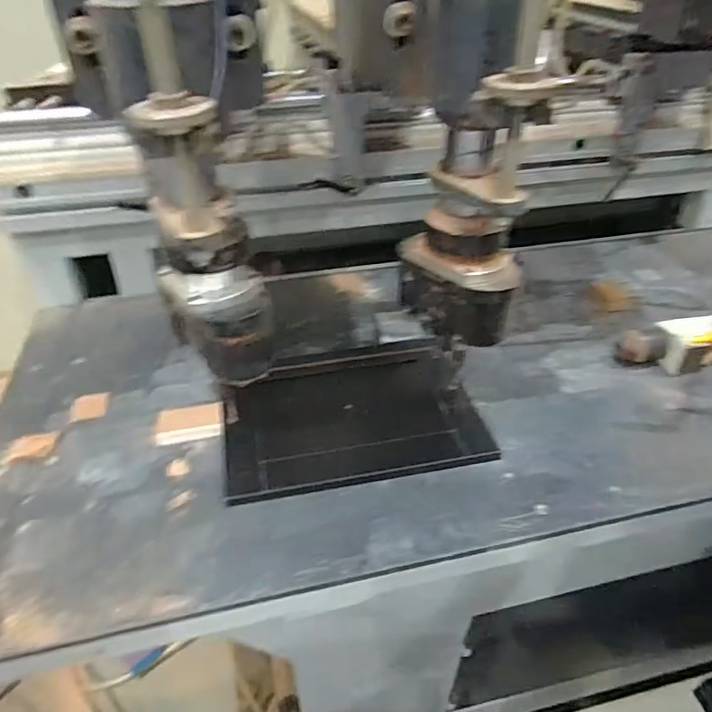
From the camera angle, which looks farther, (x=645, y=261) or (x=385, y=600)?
(x=645, y=261)

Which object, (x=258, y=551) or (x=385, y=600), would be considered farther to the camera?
(x=385, y=600)

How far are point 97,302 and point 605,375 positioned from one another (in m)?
0.739

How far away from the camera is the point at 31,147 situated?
2.316 feet

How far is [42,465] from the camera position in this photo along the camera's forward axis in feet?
1.897

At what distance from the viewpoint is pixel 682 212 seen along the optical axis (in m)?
1.035

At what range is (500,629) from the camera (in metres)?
1.026

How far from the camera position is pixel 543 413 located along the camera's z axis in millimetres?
623

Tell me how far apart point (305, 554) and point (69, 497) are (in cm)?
24.8

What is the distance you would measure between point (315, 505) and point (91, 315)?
0.510 metres

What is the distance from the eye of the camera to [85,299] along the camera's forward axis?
85.5cm

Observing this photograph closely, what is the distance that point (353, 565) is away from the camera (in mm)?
486

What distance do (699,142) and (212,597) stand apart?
0.979m

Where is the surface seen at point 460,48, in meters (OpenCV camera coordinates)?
(0.085, -0.250, 0.454)

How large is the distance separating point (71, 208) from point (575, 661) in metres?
1.118

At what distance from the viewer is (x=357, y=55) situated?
0.602 metres

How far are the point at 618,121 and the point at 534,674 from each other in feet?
3.160

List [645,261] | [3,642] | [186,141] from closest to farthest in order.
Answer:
[186,141] < [3,642] < [645,261]

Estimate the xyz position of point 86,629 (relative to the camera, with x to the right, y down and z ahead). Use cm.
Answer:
(-21.8, 22.2, 44.1)

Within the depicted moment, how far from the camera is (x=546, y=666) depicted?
100.0 cm

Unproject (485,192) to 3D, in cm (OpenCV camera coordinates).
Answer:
(11.2, -14.1, 47.8)

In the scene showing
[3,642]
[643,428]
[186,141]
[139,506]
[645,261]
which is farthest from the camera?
[645,261]
